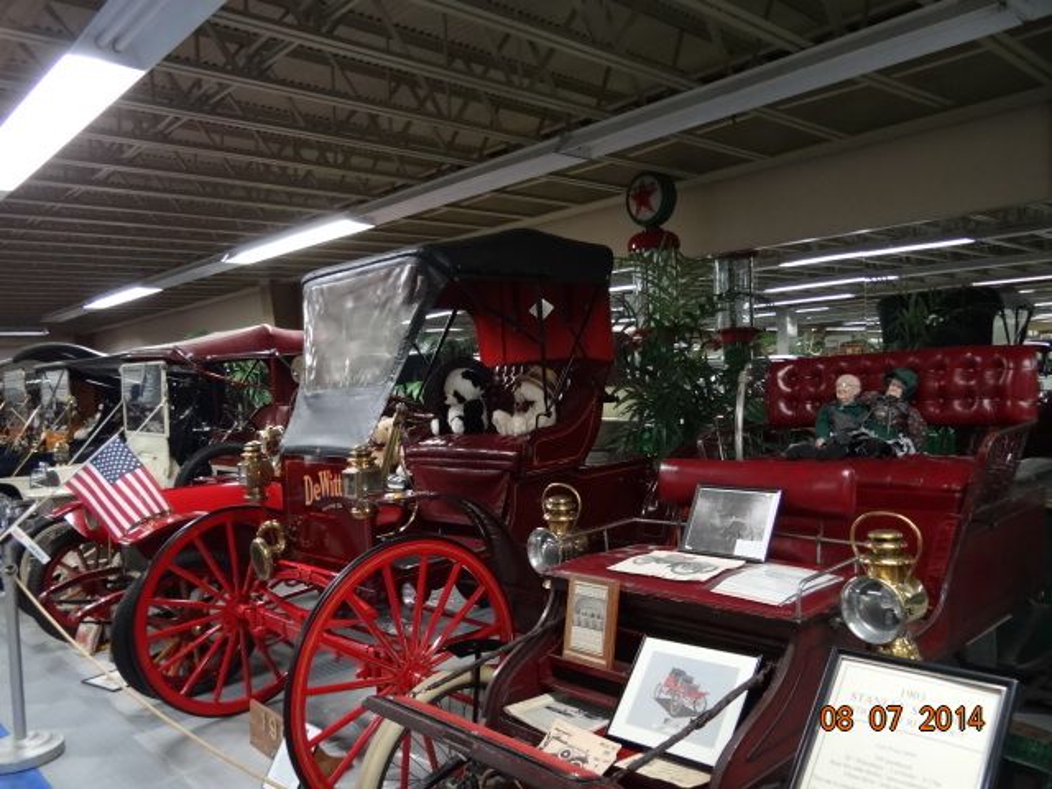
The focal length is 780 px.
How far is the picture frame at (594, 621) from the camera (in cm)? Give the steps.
Edge pixels: (595, 578), (586, 664)
Physical size ≈ 26.9 cm
Size in pixels = sqrt((595 - 586)^2 + (664 - 578)^2) = 86 px
Depth = focal length * physical size / size in pixels = 780 * 26.9 / 86 = 244.0 cm
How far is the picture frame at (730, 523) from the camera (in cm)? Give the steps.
Edge pixels: (688, 514), (774, 527)
Physical size ≈ 31.1 cm
Size in pixels = sqrt((774 - 688)^2 + (527 - 514)^2) = 87 px
Depth = focal length * physical size / size in pixels = 780 * 31.1 / 87 = 278.8 cm
